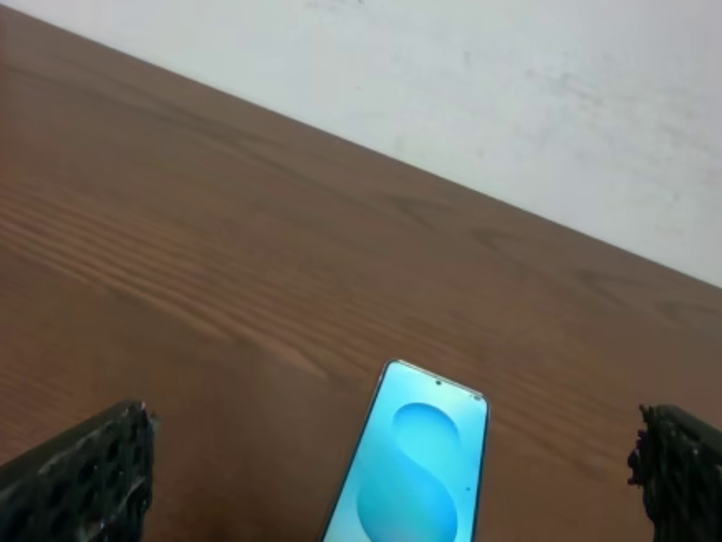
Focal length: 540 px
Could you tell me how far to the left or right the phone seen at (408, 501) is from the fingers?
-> right by 0.3 inches
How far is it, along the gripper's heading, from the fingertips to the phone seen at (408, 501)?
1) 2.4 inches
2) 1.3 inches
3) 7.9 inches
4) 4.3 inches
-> 4) 4.3 inches
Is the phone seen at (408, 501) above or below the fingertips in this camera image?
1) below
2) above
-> 1) below
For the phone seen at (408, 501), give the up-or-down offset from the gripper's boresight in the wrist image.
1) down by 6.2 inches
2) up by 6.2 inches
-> 1) down by 6.2 inches
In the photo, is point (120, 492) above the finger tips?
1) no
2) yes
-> 1) no
